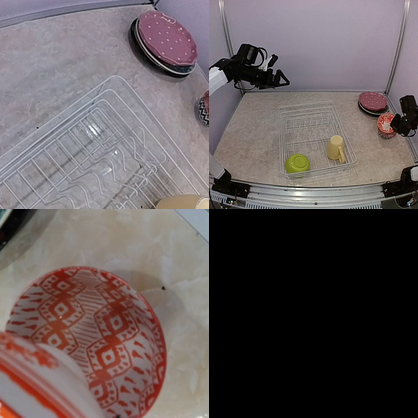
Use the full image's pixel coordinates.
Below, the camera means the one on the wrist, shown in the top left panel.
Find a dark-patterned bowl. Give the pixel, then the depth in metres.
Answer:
[208,111], 0.573 metres

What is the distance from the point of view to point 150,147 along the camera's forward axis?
51.2 centimetres

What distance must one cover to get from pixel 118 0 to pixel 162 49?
27.3 cm

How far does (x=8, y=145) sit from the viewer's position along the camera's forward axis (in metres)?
0.38

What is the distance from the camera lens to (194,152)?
1.853ft

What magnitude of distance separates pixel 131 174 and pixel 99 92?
189mm

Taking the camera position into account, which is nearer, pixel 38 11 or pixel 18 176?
pixel 18 176

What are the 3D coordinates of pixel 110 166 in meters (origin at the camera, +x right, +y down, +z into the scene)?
(0.011, 0.121, 0.447)

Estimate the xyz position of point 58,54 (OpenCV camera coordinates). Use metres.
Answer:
(-0.104, -0.113, 0.514)

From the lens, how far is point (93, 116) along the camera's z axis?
482 millimetres

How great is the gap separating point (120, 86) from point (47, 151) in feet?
0.78

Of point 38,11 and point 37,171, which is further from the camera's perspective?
point 38,11

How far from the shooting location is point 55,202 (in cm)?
37.2

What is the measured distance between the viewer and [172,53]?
23.53 inches

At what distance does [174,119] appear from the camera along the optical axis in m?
0.58

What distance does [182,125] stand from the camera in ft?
1.92

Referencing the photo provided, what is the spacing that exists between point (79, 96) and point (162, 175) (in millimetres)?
250

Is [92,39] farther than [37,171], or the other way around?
[92,39]
